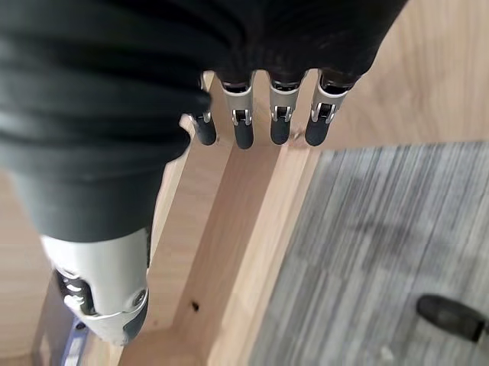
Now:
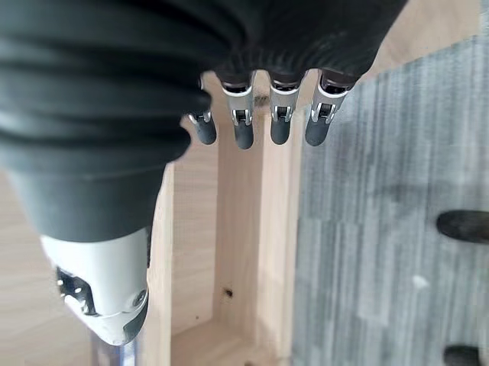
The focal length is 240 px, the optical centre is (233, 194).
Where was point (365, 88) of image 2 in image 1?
[385, 152]
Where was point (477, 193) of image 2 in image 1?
[464, 285]
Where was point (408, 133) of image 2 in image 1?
[414, 207]
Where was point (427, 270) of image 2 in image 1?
[396, 345]
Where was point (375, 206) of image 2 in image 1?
[364, 266]
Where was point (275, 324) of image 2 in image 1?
[233, 354]
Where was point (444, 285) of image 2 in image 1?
[409, 365]
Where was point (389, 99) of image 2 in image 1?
[404, 169]
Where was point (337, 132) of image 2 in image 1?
[345, 183]
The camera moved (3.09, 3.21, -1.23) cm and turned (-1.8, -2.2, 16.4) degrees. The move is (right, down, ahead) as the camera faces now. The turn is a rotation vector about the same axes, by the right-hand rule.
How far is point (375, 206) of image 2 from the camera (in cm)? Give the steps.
Match in image 1: (364, 266)
Lens distortion: small
With the camera's turn undone = (364, 266) rotated by (1.8, 2.2, -16.4) degrees = (390, 218)
Disparity in x = 390 − 375 = 15 px
Pixels from centre = 390 − 233 = 157 px
Depth = (focal length × move right − pixels from centre × move ahead) ÷ disparity = (240 × 3.09 − 157 × (-1.23)) ÷ 15 = (741.6 − (-193.11)) ÷ 15 = 934.71 ÷ 15 = 62.3 cm
